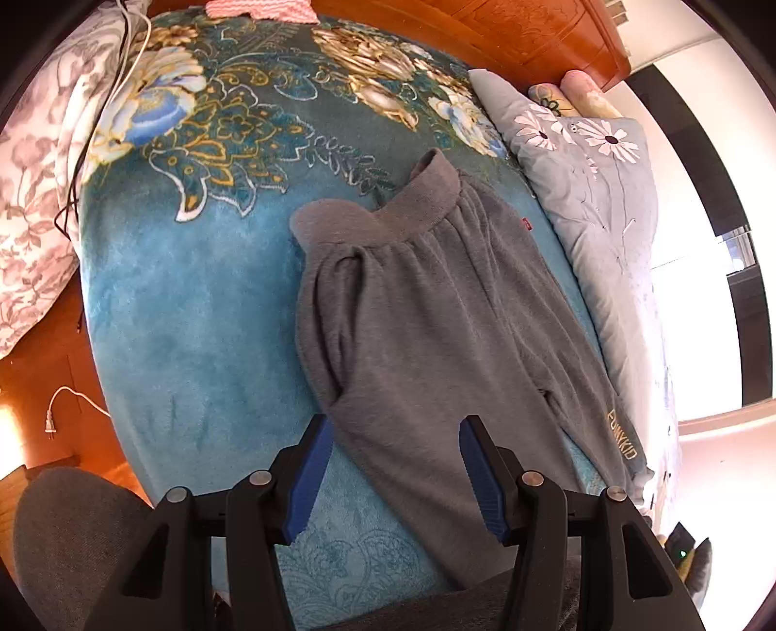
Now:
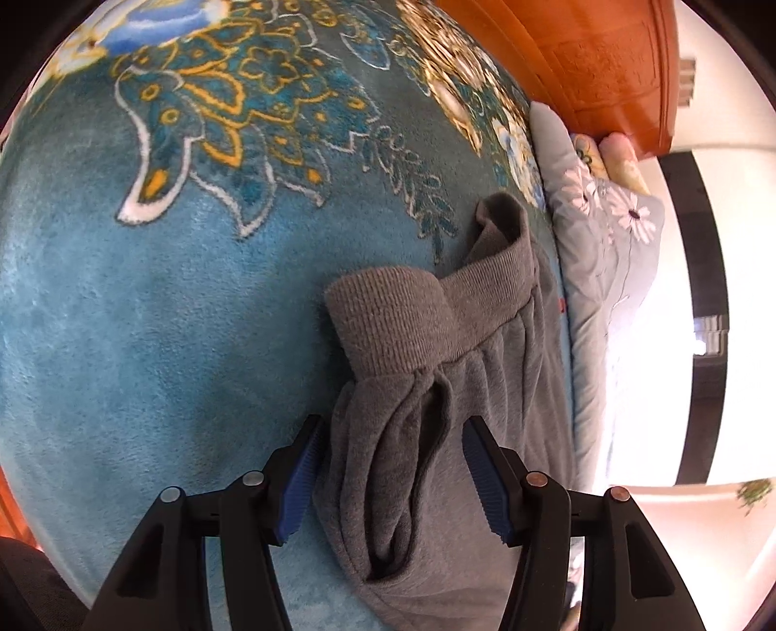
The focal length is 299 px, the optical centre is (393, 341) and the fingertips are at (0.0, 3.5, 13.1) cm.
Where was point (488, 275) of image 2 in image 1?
[408, 198]
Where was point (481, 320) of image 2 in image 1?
[409, 226]
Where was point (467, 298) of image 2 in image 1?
[396, 216]
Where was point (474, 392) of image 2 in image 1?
[405, 269]
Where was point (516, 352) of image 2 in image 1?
[457, 248]
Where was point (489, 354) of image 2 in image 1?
[417, 244]
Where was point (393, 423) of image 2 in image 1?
[322, 268]
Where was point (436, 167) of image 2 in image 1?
[370, 150]
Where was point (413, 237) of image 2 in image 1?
[355, 196]
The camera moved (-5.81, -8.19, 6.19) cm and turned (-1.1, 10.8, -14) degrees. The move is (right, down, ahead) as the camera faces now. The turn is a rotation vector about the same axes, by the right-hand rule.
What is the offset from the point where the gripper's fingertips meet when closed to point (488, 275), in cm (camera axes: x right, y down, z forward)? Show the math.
Match in image 1: (408, 198)
Lens distortion: small
With the camera's turn undone = (408, 198) rotated by (1.1, -10.8, 14) degrees = (387, 192)
Disparity in x = 387 - 488 = -101 px
Pixels from centre = 387 - 393 = -6 px
Depth = (focal length * move right - pixels from centre * move ahead) / disparity = (299 * (-5.81) - (-6) * 6.19) / (-101) = (-1737.19 - (-37.14)) / (-101) = -1700.05 / (-101) = 16.8 cm
Right of the camera ≈ 5.6 cm
Down from the camera ≈ -3.9 cm
From the fingertips = (right, down, depth) - fingertips = (5.6, -3.9, 16.8) - (0.0, 3.5, 13.1) = (5.6, -7.4, 3.7) cm
Between the fingers? no
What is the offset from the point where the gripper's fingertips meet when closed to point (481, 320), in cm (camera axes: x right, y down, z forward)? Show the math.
Match in image 1: (409, 226)
Lens distortion: small
With the camera's turn undone = (409, 226) rotated by (1.1, -10.8, 14) degrees = (381, 220)
Disparity in x = 381 - 481 = -100 px
Pixels from centre = 381 - 393 = -12 px
Depth = (focal length * move right - pixels from centre * move ahead) / disparity = (299 * (-5.81) - (-12) * 6.19) / (-100) = (-1737.19 - (-74.28)) / (-100) = -1662.91 / (-100) = 16.6 cm
Right of the camera ≈ 5.1 cm
Down from the camera ≈ -1.2 cm
From the fingertips = (right, down, depth) - fingertips = (5.1, -1.2, 16.6) - (0.0, 3.5, 13.1) = (5.1, -4.7, 3.5) cm
Between the fingers? no
